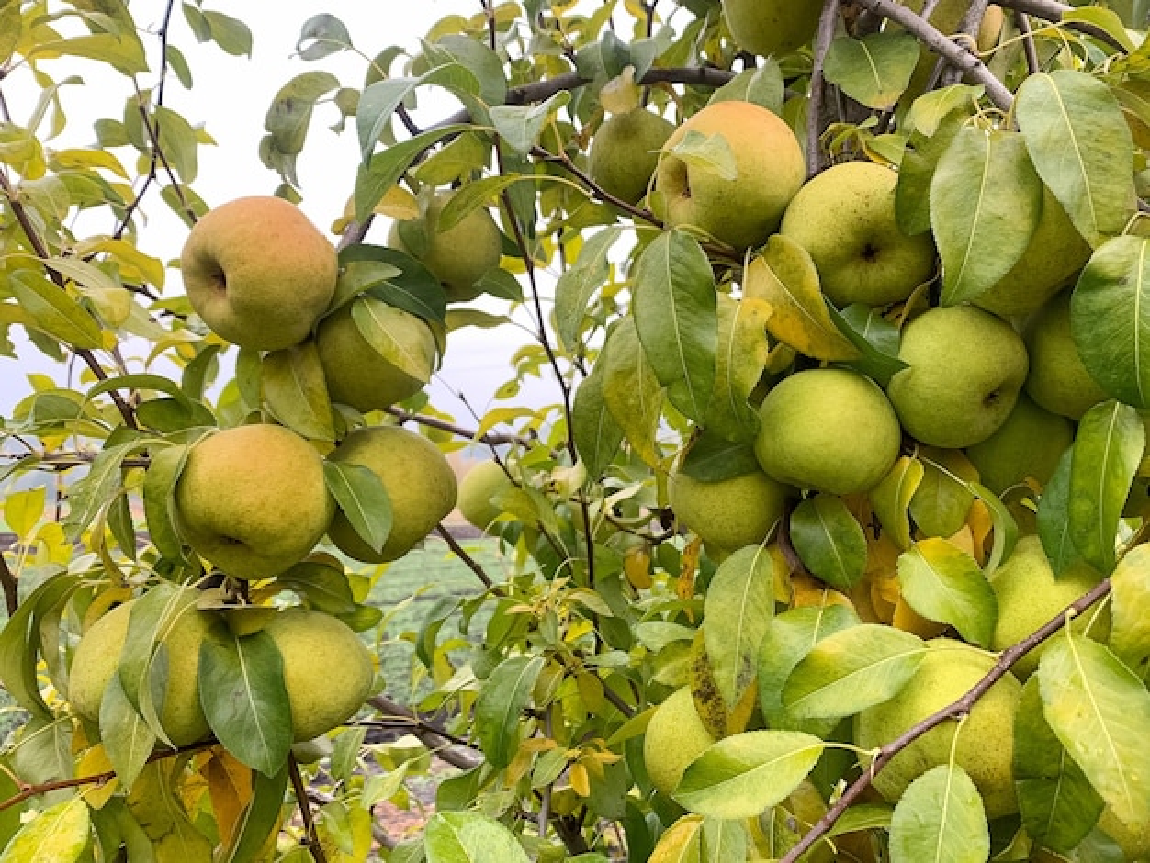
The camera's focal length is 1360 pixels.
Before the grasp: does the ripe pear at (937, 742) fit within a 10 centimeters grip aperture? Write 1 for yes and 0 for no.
1

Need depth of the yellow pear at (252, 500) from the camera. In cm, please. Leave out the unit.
72.3

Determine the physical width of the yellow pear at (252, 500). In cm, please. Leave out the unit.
8.2

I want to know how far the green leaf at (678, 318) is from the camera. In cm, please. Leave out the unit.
63.3

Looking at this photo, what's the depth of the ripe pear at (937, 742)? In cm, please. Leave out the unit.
57.9

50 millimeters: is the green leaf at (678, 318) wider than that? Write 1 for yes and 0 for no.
0

